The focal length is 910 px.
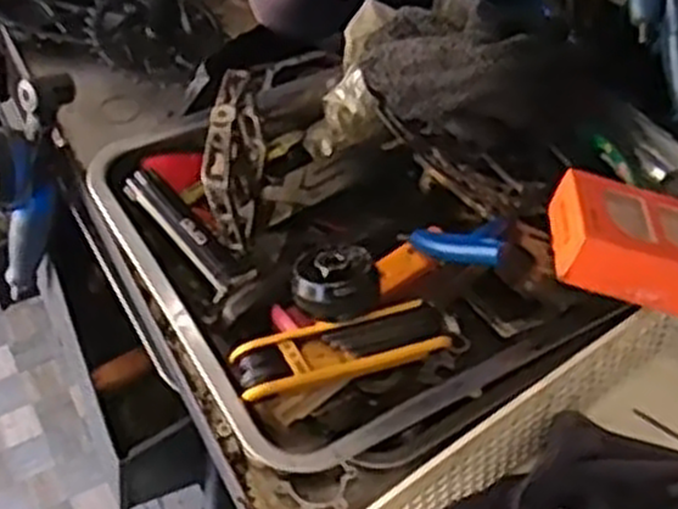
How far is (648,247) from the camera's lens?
1.763ft

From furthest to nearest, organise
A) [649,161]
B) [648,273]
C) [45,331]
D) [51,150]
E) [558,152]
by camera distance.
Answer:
[45,331] → [51,150] → [558,152] → [649,161] → [648,273]

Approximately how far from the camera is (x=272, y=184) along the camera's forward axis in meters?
0.675

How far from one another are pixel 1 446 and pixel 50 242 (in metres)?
0.795

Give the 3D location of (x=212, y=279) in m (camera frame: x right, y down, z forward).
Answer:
(-0.083, 0.016, 0.594)

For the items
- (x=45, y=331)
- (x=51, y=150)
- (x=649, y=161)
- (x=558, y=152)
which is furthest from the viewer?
(x=45, y=331)

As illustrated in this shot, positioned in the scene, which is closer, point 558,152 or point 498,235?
point 498,235

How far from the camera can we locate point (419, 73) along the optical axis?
1.916 ft

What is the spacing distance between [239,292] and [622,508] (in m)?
0.275

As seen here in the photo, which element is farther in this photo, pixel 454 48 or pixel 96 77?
pixel 96 77

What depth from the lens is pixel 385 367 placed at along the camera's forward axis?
1.829 feet

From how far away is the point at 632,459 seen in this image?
1.902 ft

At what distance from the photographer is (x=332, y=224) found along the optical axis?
67.5 centimetres

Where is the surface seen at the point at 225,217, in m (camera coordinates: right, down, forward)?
(-0.071, -0.023, 0.574)

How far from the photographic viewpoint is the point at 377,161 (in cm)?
67.3

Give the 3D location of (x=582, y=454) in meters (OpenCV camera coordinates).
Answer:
(0.151, 0.125, 0.573)

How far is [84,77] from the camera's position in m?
0.810

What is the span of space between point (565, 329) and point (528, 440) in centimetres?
7.5

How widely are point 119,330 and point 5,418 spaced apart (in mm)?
737

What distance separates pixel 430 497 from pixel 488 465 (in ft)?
0.159

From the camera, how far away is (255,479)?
1.980 ft

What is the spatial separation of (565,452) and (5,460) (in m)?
1.159

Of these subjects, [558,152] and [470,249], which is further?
[558,152]
